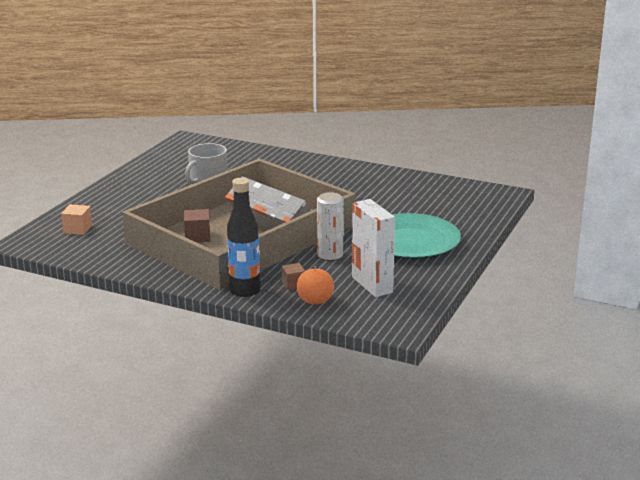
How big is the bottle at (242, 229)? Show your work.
Real size: about 23.6 cm
Edge pixels: (240, 178), (245, 296)
Size in the image = sqrt((245 - 240)^2 + (296 - 178)^2) = 118 px
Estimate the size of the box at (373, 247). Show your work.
Real size: about 17.9 cm
Edge pixels: (373, 201), (373, 294)
Size in the image = 294 - 201 = 93 px
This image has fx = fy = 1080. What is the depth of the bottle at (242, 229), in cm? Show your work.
Distance from the camera = focal length * real size / size in the image = 1080 * 23.6 / 118 = 216.0 cm
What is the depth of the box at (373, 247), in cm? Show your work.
Distance from the camera = focal length * real size / size in the image = 1080 * 17.9 / 93 = 207.9 cm
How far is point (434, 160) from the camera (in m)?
4.301
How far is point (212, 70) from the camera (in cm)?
470.0
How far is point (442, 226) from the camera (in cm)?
233.9
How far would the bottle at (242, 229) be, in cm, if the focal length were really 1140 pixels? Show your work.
Distance from the camera = focal length * real size / size in the image = 1140 * 23.6 / 118 = 228.0 cm
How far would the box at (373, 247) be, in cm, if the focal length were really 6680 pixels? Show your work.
Distance from the camera = focal length * real size / size in the image = 6680 * 17.9 / 93 = 1285.7 cm
